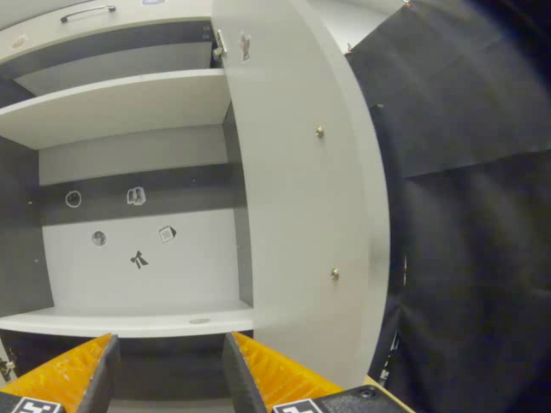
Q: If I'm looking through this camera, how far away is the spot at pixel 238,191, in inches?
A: 20.3 in
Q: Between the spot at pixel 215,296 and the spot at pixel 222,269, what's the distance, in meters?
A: 0.076 m
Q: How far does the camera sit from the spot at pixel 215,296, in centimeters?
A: 60.7 cm
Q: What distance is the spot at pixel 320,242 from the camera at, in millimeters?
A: 187 mm
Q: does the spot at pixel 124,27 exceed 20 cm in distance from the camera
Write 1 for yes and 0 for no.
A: 1
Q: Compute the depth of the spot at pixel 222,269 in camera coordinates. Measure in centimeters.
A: 61.2 cm
